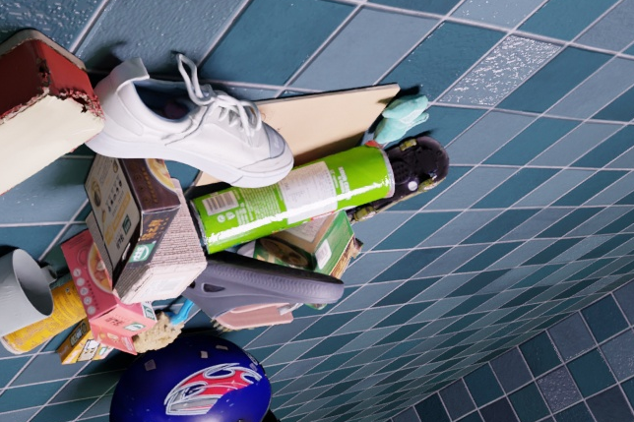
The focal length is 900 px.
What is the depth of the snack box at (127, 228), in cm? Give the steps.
Opposite edges: (115, 158), (115, 286)
Real span across the view: about 12.5 cm
Span in the image = 286 - 158 = 128 px
Depth = focal length * real span / span in the image = 900 * 12.5 / 128 = 87.9 cm
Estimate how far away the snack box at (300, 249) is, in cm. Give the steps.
Opposite edges: (254, 257), (351, 222)
Real span across the view: about 13.0 cm
Span in the image = sqrt((351 - 254)^2 + (257 - 222)^2) = 103 px
Depth = focal length * real span / span in the image = 900 * 13.0 / 103 = 113.6 cm
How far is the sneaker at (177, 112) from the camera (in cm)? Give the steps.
Opposite edges: (96, 96), (286, 141)
Real span across the view: about 18.0 cm
Span in the image = sqrt((286 - 96)^2 + (141 - 96)^2) = 195 px
Depth = focal length * real span / span in the image = 900 * 18.0 / 195 = 83.1 cm
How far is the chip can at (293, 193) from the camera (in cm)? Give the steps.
Opposite edges: (197, 227), (390, 166)
Real span across the view: about 23.7 cm
Span in the image = sqrt((390 - 197)^2 + (227 - 166)^2) = 202 px
Depth = focal length * real span / span in the image = 900 * 23.7 / 202 = 105.6 cm
